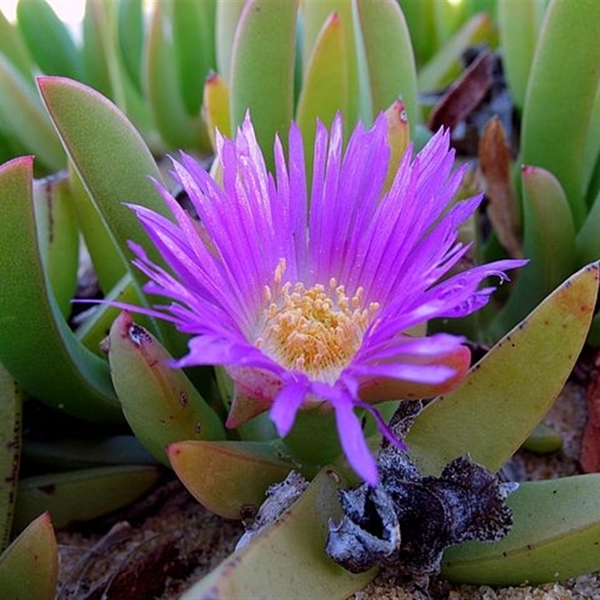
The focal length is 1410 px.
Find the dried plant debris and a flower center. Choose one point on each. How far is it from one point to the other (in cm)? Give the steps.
Dried plant debris: pixel (416, 511), depth ~ 19.1 cm
Flower center: pixel (313, 326), depth ~ 20.8 cm
Gap across the image ~ 2.8 cm
Depth gap = 20.8 - 19.1 = 1.7 cm
Straight-line distance = sqrt(gap across the image**2 + depth gap**2) = sqrt(2.8**2 + 1.7**2) = 3.3 cm
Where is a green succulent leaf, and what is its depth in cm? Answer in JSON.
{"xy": [108, 165], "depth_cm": 20.9}
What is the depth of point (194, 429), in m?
0.205
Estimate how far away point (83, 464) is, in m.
0.234
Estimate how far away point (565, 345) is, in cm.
19.2
